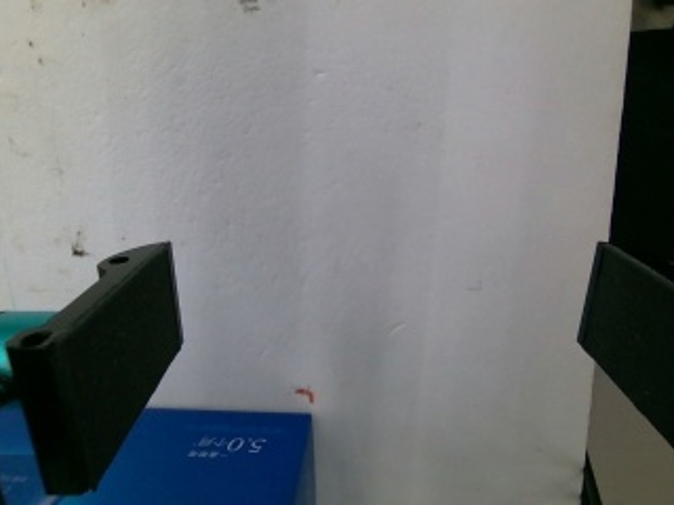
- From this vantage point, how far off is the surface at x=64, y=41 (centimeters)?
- About 20.6 centimeters.
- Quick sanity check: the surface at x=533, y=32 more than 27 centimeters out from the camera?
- No.
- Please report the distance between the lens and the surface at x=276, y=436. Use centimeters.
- About 22.0 centimeters.
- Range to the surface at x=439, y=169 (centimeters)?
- About 20.9 centimeters.
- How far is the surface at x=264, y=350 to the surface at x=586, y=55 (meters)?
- About 0.201 meters.
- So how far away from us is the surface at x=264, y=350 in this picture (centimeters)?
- About 23.1 centimeters.
